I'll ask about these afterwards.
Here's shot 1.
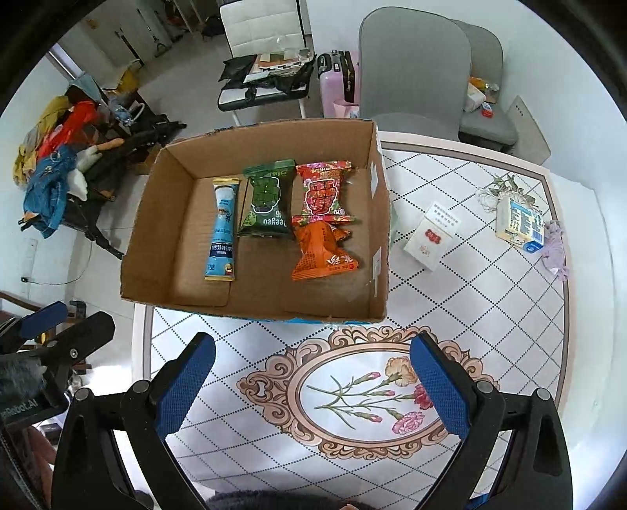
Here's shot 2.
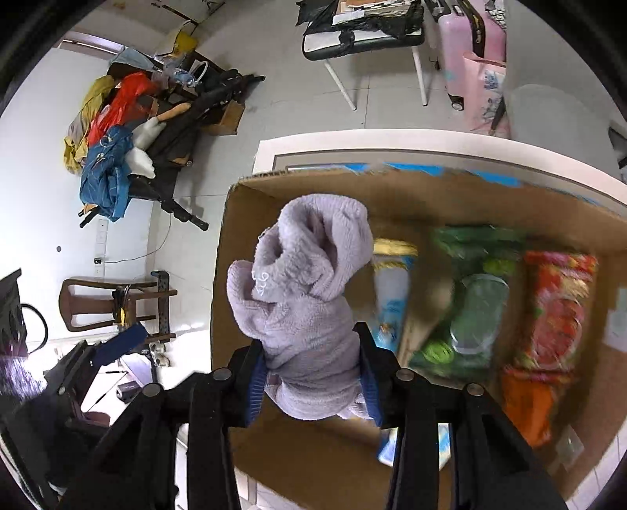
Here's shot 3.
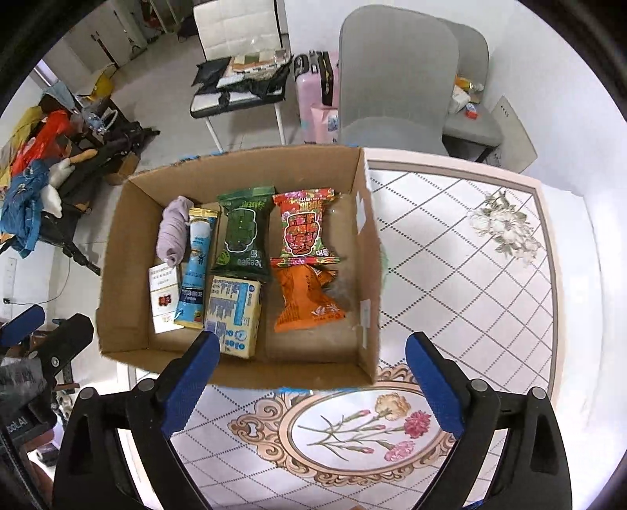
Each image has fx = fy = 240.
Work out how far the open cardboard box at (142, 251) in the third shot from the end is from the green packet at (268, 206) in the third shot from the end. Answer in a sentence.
The distance of the open cardboard box at (142, 251) in the third shot from the end from the green packet at (268, 206) in the third shot from the end is about 207 mm.
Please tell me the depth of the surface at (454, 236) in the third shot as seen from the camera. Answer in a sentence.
The estimated depth of the surface at (454, 236) in the third shot from the camera is 334 mm.
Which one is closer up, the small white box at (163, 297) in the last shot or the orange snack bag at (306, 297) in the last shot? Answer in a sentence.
Between the orange snack bag at (306, 297) in the last shot and the small white box at (163, 297) in the last shot, the nearer to the camera turns out to be the orange snack bag.
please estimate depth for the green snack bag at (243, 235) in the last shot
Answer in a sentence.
The green snack bag at (243, 235) in the last shot appears at a camera distance of 302 mm.
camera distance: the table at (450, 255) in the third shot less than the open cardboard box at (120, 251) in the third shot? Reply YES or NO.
NO
